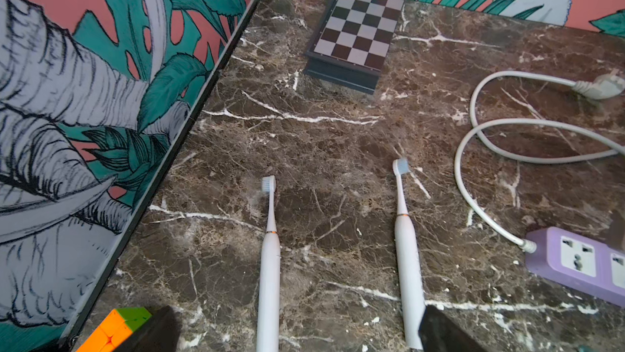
The chessboard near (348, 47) sits 0.403 m from the gripper's fingertips.
The purple power strip sits 0.337 m from the gripper's fingertips.
